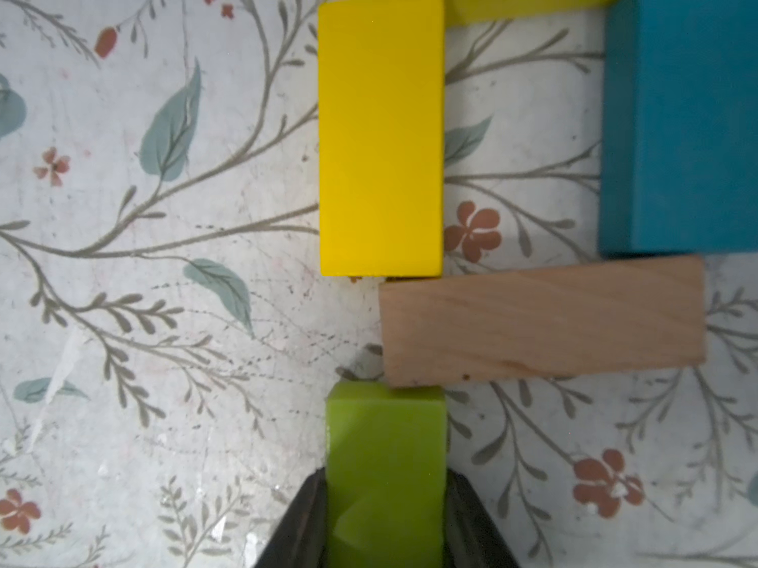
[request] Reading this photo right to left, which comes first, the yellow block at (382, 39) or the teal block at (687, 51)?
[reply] the teal block
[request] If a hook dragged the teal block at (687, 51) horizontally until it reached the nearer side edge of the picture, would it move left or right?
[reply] right
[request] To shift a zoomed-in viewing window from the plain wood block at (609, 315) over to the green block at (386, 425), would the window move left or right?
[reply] left
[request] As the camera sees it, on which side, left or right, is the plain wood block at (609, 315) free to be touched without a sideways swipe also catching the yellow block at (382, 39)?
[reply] right
